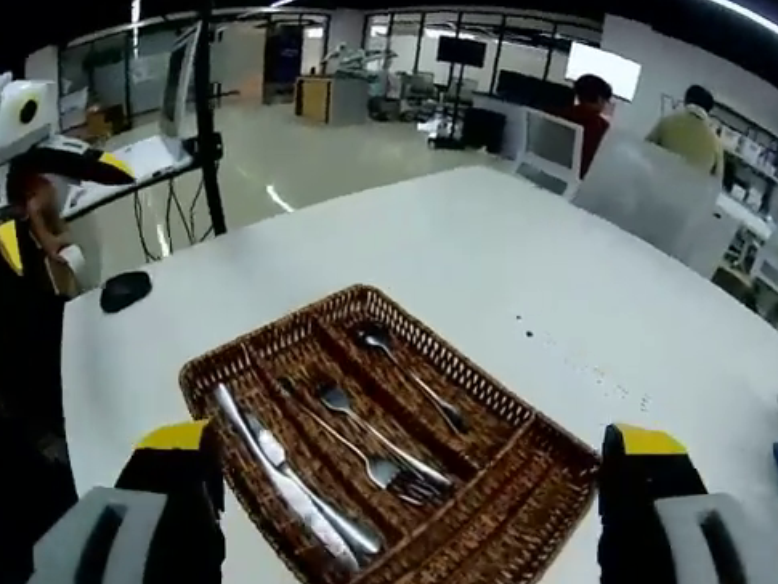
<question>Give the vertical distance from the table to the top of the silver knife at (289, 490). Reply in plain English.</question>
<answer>Its top is 0.016 m up.</answer>
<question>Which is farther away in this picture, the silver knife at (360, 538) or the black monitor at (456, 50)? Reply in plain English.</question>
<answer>The black monitor, I'd say.</answer>
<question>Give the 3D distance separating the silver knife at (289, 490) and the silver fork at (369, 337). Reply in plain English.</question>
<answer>Looks like 0.207 m.</answer>
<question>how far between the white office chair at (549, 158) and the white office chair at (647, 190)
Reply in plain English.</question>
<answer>My estimate is 1.124 m.</answer>
